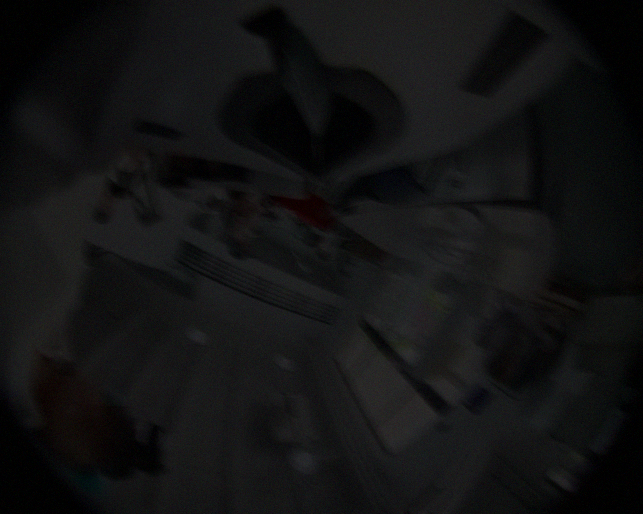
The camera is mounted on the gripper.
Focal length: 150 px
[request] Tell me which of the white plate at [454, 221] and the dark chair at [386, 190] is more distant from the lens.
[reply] dark chair
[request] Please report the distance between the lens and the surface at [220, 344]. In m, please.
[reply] 4.67
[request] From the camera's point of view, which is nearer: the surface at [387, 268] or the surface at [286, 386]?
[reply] surface at [387, 268]
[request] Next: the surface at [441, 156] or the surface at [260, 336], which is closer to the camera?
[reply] surface at [441, 156]
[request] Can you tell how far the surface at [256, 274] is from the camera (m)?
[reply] 4.67
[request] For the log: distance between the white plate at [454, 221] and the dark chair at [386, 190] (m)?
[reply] 0.73
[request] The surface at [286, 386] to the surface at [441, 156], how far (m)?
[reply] 6.68
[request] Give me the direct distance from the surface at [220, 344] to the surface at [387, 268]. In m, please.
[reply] 6.32
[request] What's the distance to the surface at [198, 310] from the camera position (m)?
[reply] 4.49
